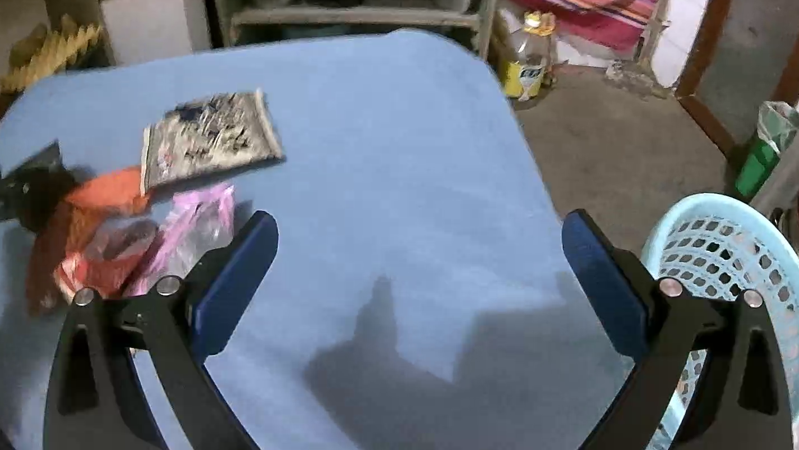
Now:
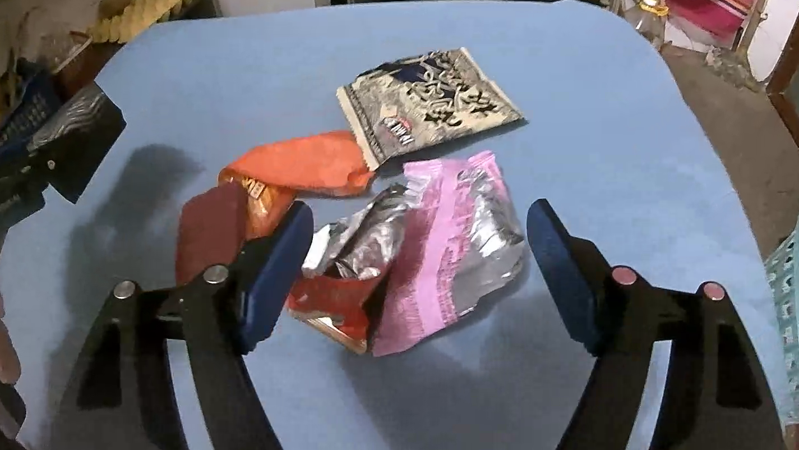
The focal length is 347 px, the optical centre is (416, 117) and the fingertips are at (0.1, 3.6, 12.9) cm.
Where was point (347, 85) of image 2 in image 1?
[153, 125]
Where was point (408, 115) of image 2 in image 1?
[174, 152]
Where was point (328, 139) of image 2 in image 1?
[124, 172]
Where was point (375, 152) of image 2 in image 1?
[146, 182]
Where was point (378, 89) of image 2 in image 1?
[166, 128]
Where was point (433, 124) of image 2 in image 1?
[188, 160]
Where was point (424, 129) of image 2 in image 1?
[180, 164]
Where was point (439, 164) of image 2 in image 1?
[195, 194]
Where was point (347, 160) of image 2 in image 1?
[132, 189]
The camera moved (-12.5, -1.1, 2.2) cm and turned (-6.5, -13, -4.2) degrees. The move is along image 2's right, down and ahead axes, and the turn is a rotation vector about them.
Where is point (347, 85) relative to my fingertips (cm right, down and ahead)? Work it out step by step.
In image 1: (153, 125)
Lens distortion: too large to triangulate
Depth ≈ 28.7 cm
Right of the camera = (x - centre x) * depth / focal length = (347 - 416) * 28.7 / 347 = -5.7 cm
Down from the camera = (y - centre y) * depth / focal length = (85 - 117) * 28.7 / 347 = -2.6 cm
Offset = (right, down, depth) - fingertips = (-5.7, -2.6, 28.7) - (0.1, 3.6, 12.9) = (-5.8, -6.2, 15.8) cm
Is that point where the fingertips would close? no
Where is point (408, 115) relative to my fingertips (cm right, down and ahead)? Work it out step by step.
In image 1: (174, 152)
Lens distortion: too large to triangulate
Depth ≈ 22.9 cm
Right of the camera = (x - centre x) * depth / focal length = (408 - 416) * 22.9 / 347 = -0.5 cm
Down from the camera = (y - centre y) * depth / focal length = (115 - 117) * 22.9 / 347 = -0.1 cm
Offset = (right, down, depth) - fingertips = (-0.5, -0.1, 22.9) - (0.1, 3.6, 12.9) = (-0.6, -3.7, 10.0) cm
Is that point where the fingertips would close? no
